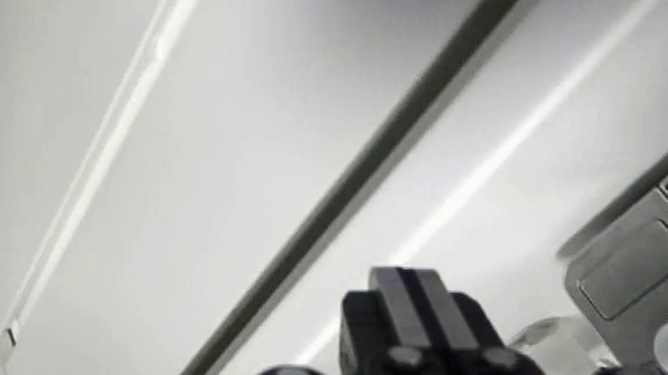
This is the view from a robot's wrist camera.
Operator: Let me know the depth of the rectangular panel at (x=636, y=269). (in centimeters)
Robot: 46.5 cm
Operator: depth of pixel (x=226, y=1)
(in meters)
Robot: 0.549 m
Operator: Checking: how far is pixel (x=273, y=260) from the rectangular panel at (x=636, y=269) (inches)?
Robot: 8.0 in
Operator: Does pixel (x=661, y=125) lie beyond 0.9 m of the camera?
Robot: No
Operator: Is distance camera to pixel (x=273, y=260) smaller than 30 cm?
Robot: No
